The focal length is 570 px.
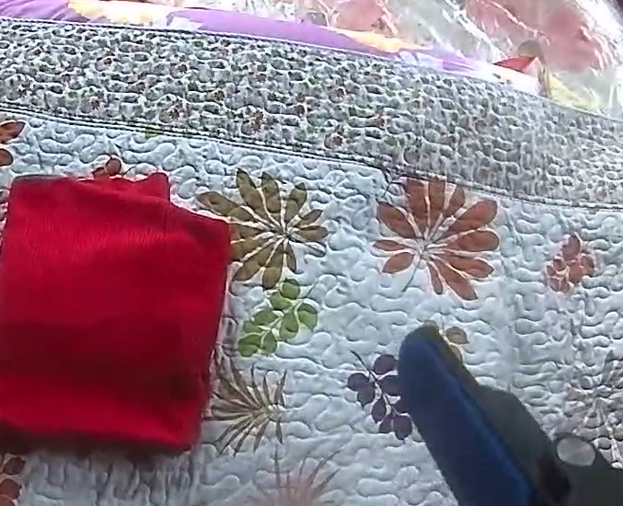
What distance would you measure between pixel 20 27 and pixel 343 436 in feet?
2.178

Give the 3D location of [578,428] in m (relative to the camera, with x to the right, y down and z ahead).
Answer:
(0.334, 0.216, 0.612)

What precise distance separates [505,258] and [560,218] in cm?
11.2

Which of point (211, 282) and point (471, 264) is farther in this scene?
point (471, 264)

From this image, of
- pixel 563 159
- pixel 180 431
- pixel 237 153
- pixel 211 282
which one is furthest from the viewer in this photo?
pixel 563 159

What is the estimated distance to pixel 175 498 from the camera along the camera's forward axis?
19.11 inches

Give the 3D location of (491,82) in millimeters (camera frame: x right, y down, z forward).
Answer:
(263, -227, 744)

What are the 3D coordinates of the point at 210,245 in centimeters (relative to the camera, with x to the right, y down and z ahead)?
(-10.6, -0.8, 58.8)

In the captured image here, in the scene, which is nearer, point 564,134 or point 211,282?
point 211,282

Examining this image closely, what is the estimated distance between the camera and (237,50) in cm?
68.9

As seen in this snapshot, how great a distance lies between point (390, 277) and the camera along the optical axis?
632mm

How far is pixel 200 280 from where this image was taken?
57.0cm

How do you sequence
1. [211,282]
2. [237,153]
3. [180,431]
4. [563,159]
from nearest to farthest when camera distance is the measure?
[180,431] → [211,282] → [237,153] → [563,159]

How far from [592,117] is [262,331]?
59.5 centimetres

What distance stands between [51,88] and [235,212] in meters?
0.286

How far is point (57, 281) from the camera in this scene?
0.532 meters

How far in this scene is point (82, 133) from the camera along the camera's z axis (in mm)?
623

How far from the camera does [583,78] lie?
3.688 ft

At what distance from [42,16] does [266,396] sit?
59.8 centimetres

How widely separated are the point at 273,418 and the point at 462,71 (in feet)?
1.704

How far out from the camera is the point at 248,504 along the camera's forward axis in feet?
1.614

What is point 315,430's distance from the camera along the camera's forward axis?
21.25 inches
